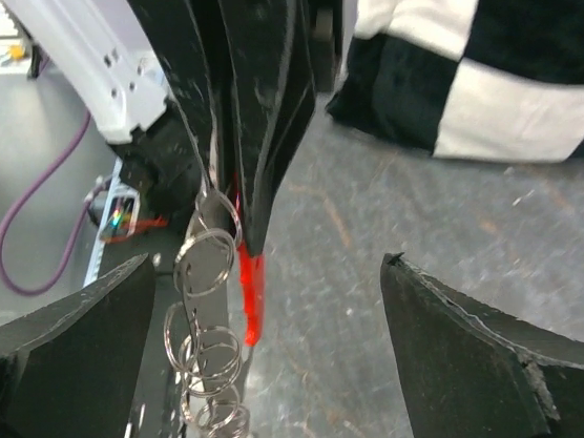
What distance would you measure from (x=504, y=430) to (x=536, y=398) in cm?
1.2

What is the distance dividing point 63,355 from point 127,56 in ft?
1.23

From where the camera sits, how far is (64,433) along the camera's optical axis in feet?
0.27

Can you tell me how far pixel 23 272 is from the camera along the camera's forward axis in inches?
19.87

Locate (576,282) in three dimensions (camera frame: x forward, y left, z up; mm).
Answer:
(505, -308, -68)

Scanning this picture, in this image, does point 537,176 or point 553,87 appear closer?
point 553,87

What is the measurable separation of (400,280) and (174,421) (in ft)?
1.22

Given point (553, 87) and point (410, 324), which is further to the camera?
point (553, 87)

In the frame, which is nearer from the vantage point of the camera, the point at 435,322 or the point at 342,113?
the point at 435,322

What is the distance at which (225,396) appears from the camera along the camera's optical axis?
0.590ft

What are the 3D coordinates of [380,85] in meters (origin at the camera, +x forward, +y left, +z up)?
(0.573, -0.111, 0.168)

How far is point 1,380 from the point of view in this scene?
0.207ft

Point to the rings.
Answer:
(209, 365)

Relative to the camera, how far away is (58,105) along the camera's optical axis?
0.65 meters

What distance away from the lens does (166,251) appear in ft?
1.68

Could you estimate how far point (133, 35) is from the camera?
1.320 feet

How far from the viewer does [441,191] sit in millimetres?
570

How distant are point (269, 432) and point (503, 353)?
15.42 inches
